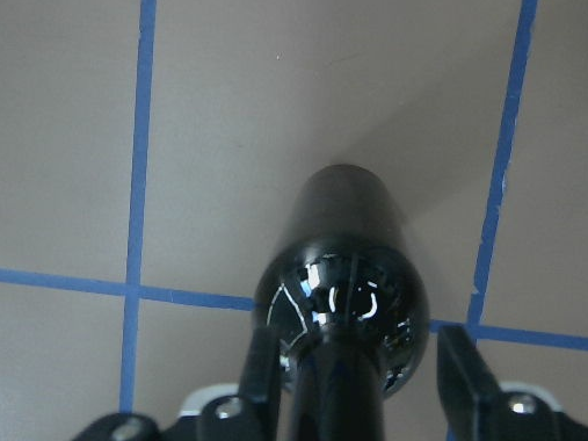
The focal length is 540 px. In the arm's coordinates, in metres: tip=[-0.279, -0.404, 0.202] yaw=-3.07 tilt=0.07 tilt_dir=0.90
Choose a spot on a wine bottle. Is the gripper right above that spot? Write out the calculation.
Wine bottle: pixel (342, 291)
Spot straight below the gripper: (357, 356)
Offset right in the picture ≈ -0.005 m
Offset up in the picture ≈ 0.006 m
Picture right, in the arm's axes = (cos(yaw), sin(yaw)) = (cos(-3.07), sin(-3.07)) = (-0.997, -0.072)
Picture up, in the arm's axes = (-sin(yaw), cos(yaw)) = (0.072, -0.997)
Move = offset right · picture right + offset up · picture up = -0.005 · (-0.997, -0.072) + 0.006 · (0.072, -0.997) = (0.005, -0.006) m
New position = tip + move = (-0.279, -0.404) + (0.005, -0.006) = (-0.274, -0.410) m
Distance to move = √(0.005² + (-0.006)²) = 0.008 m
Lined up (within 0.02 m)? 0.008 < 0.02, so yes
